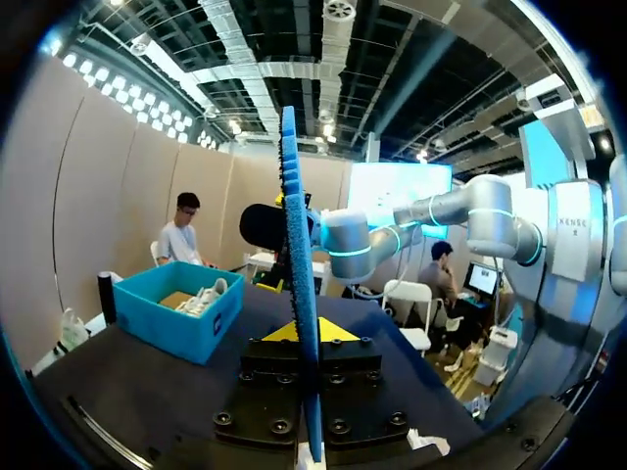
What's the range from the camera to the point at 319,234?
~45.8 centimeters

What's the range from the camera to the point at 247,70?
~332.9 centimeters

What's the range from the camera to the point at 321,110?
~496.5 centimeters

What's the range from the camera to the point at 205,401?
~27.3 centimeters

